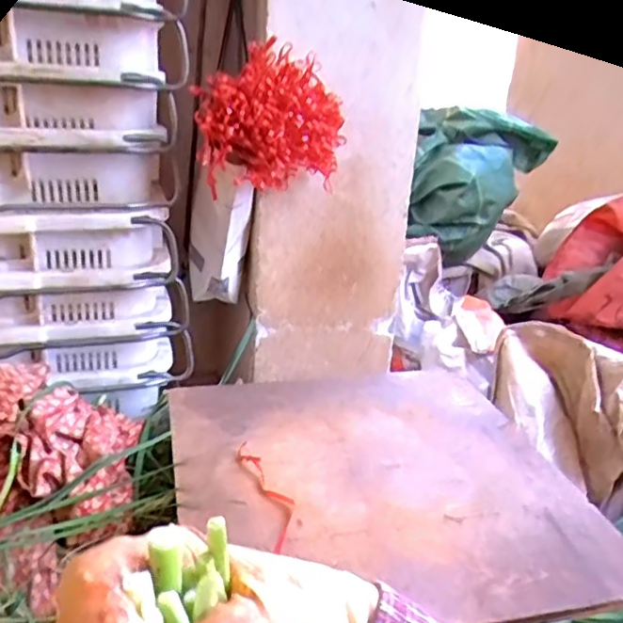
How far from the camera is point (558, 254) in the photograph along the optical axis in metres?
1.45

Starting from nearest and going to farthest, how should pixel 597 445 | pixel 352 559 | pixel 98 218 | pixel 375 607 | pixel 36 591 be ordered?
1. pixel 375 607
2. pixel 352 559
3. pixel 36 591
4. pixel 98 218
5. pixel 597 445

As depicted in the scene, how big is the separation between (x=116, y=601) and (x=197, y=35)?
3.057ft

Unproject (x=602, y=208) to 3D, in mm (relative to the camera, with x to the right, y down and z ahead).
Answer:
(692, -245, 1481)

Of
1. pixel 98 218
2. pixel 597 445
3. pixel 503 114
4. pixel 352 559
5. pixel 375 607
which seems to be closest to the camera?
pixel 375 607

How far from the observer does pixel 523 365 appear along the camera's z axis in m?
1.10

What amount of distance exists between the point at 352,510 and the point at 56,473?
0.31 meters

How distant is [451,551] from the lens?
58.4 cm

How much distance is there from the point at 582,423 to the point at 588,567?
1.689 feet

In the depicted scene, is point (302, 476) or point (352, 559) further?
point (302, 476)

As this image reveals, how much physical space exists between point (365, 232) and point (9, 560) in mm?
670

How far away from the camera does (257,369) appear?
105.9 centimetres

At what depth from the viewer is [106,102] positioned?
0.81m

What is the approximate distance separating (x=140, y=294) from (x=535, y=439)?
0.67 metres

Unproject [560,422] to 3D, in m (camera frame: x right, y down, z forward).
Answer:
(0.413, 0.183, 1.034)

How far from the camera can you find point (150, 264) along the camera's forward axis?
3.022 ft

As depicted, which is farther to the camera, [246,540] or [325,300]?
[325,300]

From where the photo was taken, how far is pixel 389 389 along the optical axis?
85.4 centimetres

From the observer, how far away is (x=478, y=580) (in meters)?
0.55

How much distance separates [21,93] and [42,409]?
1.265 feet

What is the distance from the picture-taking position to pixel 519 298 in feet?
4.71

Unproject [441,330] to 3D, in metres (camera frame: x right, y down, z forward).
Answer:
(0.269, 0.040, 1.284)
